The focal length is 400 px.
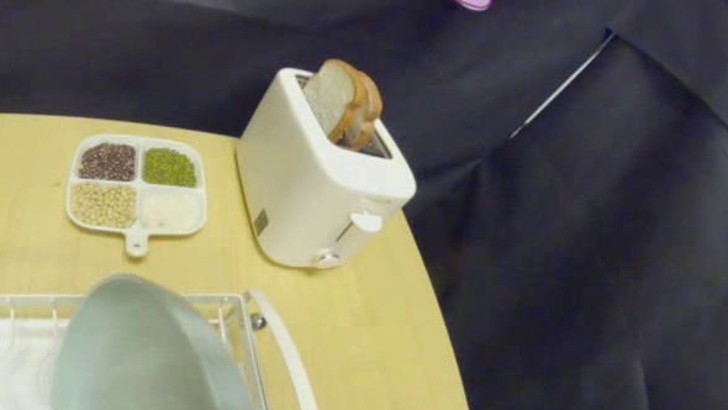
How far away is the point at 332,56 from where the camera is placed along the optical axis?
2.040ft

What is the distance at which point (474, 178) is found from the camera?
1.010 metres

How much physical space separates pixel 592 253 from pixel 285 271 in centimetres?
63.4

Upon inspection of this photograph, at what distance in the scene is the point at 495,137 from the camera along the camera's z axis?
925 mm

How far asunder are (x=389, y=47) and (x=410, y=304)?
0.484m

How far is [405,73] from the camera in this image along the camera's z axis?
2.318ft

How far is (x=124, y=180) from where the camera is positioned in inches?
16.18

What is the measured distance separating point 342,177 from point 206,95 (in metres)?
0.348

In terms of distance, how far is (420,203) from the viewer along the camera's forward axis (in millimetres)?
1080

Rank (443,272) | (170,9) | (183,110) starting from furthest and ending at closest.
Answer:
(443,272) > (183,110) > (170,9)

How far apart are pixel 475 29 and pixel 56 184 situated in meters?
0.736

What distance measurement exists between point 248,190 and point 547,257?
65.2 centimetres

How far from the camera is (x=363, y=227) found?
407 mm

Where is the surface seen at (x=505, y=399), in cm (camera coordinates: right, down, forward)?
(35.5, 47.0, 76.7)

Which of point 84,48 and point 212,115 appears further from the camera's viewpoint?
point 212,115

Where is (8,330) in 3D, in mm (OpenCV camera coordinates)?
(-289, 104, 213)

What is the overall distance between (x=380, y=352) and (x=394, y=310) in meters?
0.078

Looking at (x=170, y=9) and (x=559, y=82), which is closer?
(x=170, y=9)

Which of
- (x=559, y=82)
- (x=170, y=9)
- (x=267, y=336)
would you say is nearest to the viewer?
(x=267, y=336)

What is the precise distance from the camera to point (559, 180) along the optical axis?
81.5cm

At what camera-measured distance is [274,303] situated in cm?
41.4

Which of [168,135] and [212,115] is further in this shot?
[212,115]

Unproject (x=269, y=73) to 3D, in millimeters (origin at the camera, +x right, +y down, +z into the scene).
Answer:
(-133, -246, 592)
